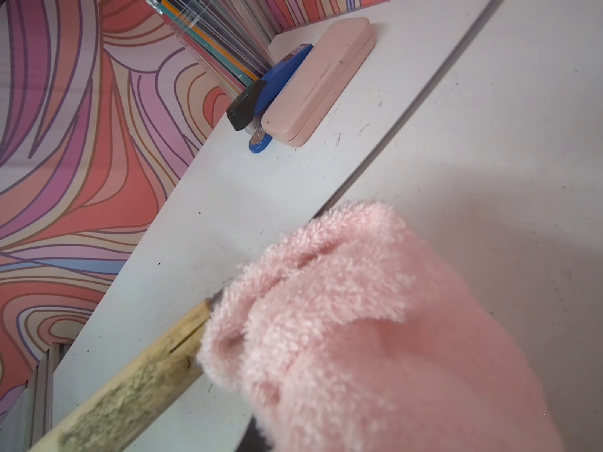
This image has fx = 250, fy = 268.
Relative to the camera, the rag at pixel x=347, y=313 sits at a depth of 2 inches.
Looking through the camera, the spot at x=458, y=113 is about 8 inches away.
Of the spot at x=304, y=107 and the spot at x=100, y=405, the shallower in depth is the spot at x=100, y=405.
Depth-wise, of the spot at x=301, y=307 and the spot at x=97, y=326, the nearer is the spot at x=301, y=307.
